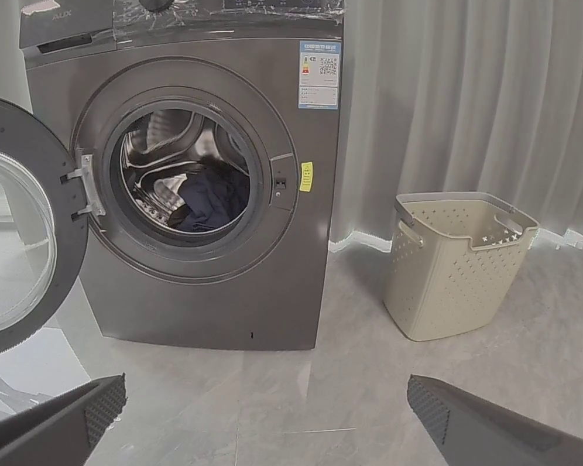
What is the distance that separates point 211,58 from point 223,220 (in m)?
0.392

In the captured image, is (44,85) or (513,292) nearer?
(44,85)

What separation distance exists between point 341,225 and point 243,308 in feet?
2.217

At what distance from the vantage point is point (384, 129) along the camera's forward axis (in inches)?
43.68

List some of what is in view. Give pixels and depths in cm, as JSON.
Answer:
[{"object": "clothes", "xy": [204, 197], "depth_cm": 71.2}]

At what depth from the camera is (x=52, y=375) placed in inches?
24.11

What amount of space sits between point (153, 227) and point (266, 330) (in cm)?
36.6

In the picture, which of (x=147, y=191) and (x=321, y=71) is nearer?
(x=321, y=71)

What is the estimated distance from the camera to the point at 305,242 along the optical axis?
61.2 cm

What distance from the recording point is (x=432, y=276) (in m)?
0.702

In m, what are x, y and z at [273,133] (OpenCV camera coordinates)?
(-0.030, -0.173, 0.510)

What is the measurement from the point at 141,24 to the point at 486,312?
1093 millimetres

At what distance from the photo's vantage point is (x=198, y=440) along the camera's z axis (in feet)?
1.794

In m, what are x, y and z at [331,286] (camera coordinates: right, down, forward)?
(0.138, 0.184, 1.044)

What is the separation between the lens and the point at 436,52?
3.099 ft

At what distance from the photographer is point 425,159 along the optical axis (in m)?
1.137

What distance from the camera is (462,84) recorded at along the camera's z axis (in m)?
0.981

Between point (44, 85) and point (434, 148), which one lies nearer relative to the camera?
point (44, 85)
